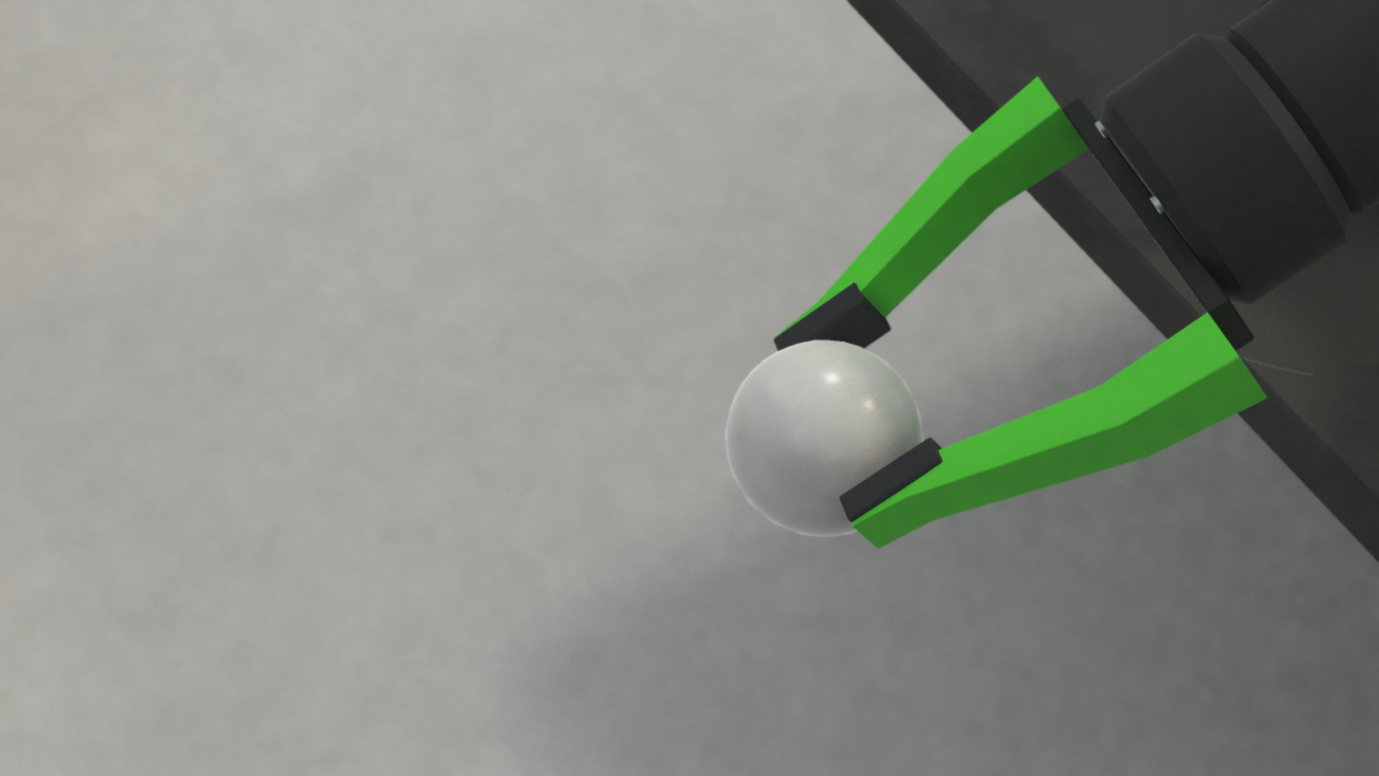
Between the surface at 1305,182 and the surface at 872,618, the nearer to the camera turns out to be the surface at 1305,182.
The distance from the camera to the surface at 1145,334 exceeds that to the surface at 827,523 by 97 centimeters.
Relative to the camera, the surface at 780,346 sits at a depth of 48 centimeters.
Of the ball seen at 817,431 and the surface at 1089,342, nearest the camera position is the ball seen at 817,431.
The surface at 1153,372 is at a depth of 40 centimeters.
